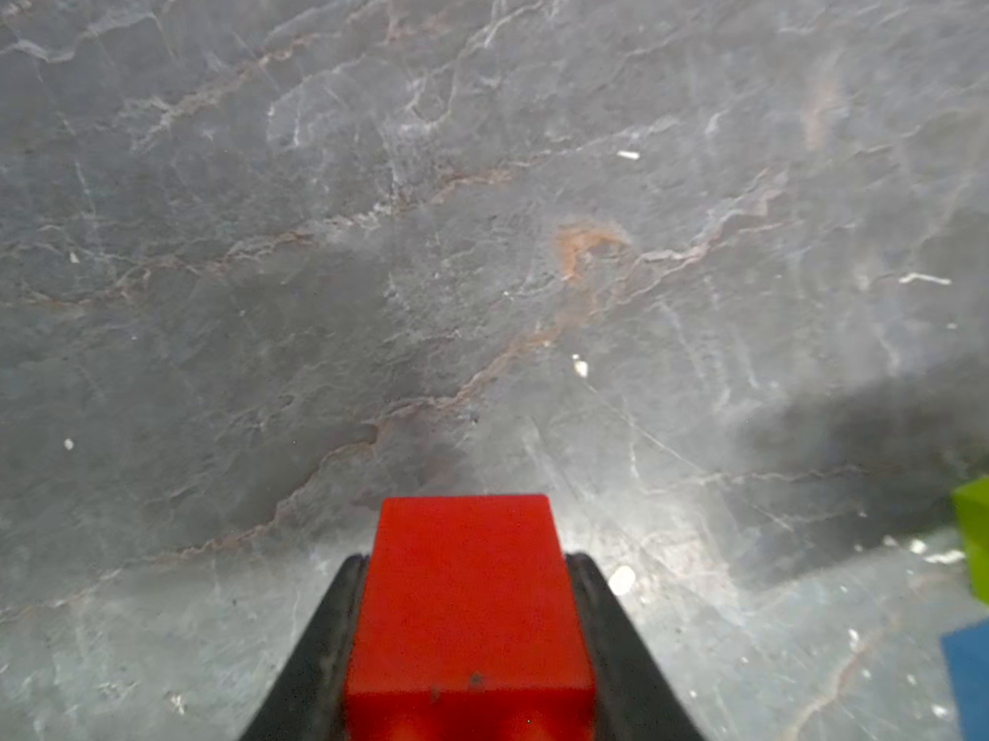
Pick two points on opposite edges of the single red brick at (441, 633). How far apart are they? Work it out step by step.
Actual size ≈ 3.1 cm
Endpoints: (354, 633), (584, 633)
Size in the image = 584 - 354 = 230 px
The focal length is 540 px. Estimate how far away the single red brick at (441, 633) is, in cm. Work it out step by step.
Distance = focal length * actual size / size in the image = 540 * 3.1 / 230 = 7.3 cm
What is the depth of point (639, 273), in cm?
14.0
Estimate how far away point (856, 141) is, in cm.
14.6
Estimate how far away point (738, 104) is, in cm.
14.2
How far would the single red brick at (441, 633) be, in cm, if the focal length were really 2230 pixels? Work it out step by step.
Distance = focal length * actual size / size in the image = 2230 * 3.1 / 230 = 30.1 cm
